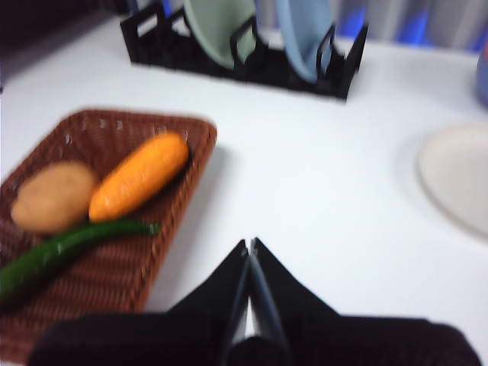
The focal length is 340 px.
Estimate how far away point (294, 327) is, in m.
0.064
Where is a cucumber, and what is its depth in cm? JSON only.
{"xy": [62, 252], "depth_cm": 30.2}
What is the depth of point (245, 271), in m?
0.105
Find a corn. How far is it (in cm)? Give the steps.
Position in the image: (139, 175)
Opposite edges: (90, 220), (184, 138)
Span in pixels = √((184 − 90)² + (220 − 138)²) = 125 px
True span ≈ 13.0 cm
Distance from the camera = focal length × true span / span in pixels = 340 × 13.0 / 125 = 35.4 cm
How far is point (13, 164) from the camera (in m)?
0.444
